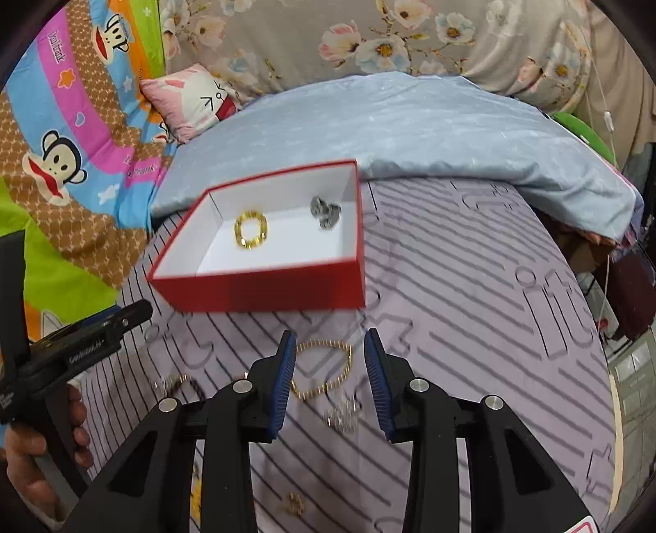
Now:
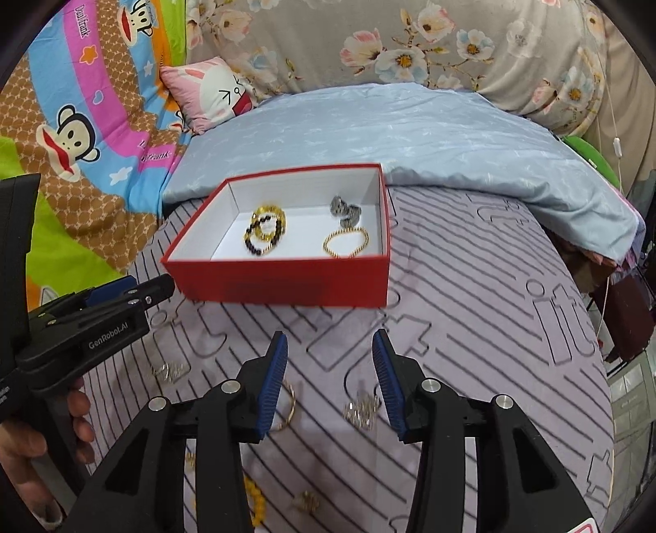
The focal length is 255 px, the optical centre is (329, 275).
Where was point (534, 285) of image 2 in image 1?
[524, 273]
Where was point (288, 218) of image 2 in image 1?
[269, 223]
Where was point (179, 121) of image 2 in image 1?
[163, 132]
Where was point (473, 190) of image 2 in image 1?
[458, 177]
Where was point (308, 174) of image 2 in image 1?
[285, 177]
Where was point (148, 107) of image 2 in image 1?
[131, 122]
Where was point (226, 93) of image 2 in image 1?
[208, 99]
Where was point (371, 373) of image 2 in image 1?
[351, 376]
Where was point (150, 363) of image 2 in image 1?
[146, 376]
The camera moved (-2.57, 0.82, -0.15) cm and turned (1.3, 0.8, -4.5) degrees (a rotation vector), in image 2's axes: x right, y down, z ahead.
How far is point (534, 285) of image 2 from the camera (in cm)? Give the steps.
Same point in image 1: (524, 273)
Lens distortion: too large to triangulate
Estimated depth ≈ 21.8 cm
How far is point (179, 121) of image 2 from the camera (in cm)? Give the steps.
Same point in image 1: (163, 132)
Lens distortion: too large to triangulate
Estimated depth ≈ 62.2 cm
